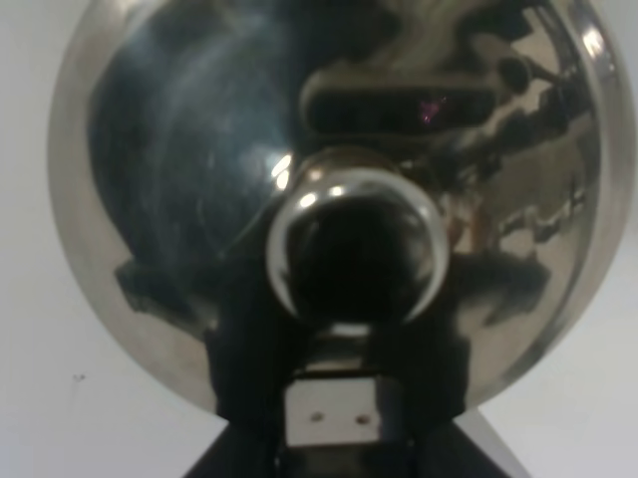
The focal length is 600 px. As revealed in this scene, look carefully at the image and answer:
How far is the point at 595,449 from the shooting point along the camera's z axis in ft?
0.883

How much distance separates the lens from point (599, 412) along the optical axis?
258mm

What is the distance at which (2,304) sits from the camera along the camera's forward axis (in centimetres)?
24.8

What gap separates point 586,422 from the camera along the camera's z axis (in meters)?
0.264
